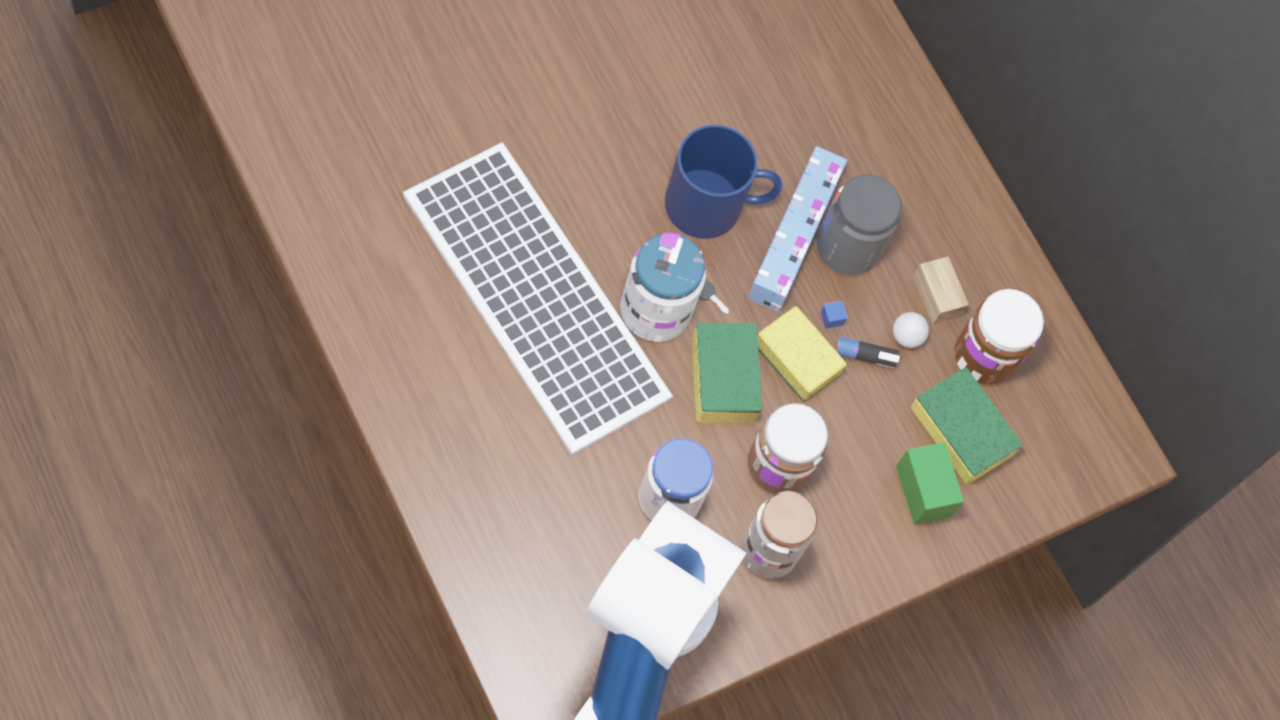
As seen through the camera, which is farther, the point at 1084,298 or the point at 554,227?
the point at 1084,298

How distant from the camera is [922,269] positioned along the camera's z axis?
7.728 feet

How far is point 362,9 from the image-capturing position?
243.0 cm

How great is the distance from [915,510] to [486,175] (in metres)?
0.608

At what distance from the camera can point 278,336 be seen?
10.213 feet

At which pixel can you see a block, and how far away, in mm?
(940, 290), 2348 mm

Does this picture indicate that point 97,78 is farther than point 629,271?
Yes

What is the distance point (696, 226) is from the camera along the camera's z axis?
2346mm

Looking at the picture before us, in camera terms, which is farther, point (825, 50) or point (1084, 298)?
point (1084, 298)

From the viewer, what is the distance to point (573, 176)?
7.815 feet

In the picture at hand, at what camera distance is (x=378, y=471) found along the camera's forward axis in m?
2.230

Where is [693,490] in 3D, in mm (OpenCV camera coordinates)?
(55, 134, 2144)

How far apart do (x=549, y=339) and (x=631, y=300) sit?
0.338 feet

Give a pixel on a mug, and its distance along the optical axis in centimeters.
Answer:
(716, 172), 240.0 centimeters

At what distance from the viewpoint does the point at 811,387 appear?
2283 millimetres

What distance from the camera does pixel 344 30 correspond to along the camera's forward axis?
95.14 inches

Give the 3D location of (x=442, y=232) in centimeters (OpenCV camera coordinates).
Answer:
(-22.0, -14.2, 231.9)

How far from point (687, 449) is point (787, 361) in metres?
0.195

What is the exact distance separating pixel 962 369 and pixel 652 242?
382 millimetres
